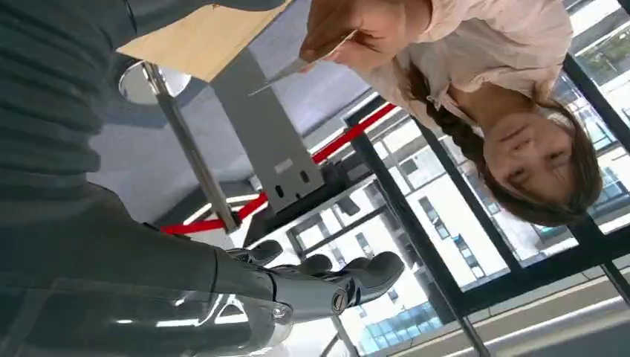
Q1. Using depth, how far is the point at (108, 149) from the point at (332, 78)? Answer in m. Round it.
A1. 1.7

Q2. How far away from the viewer does the point at (450, 201) sit? Answer in m. Round it.
A2. 3.3

Q3. Tell me how far into the scene the point at (156, 109) sits, measured from the camera. Answer in m. Round it.
A3. 1.8

Q4. How distant is the point at (156, 109) from the point at (444, 214)? Answer in m. Round it.
A4. 2.8

Q5. Measure the straight-line distance from the point at (450, 201) to the point at (532, 239). Answer in m. Round it.
A5. 0.8

Q6. Determine whether the point at (332, 78) is positioned farther from the camera than the point at (108, 149). Yes or no?
A6. yes

Q7. distance camera the point at (532, 239)
Answer in m. Round it.
A7. 3.0

Q8. The point at (379, 162) is less than 2 m from camera, true? Yes or no?
A8. no

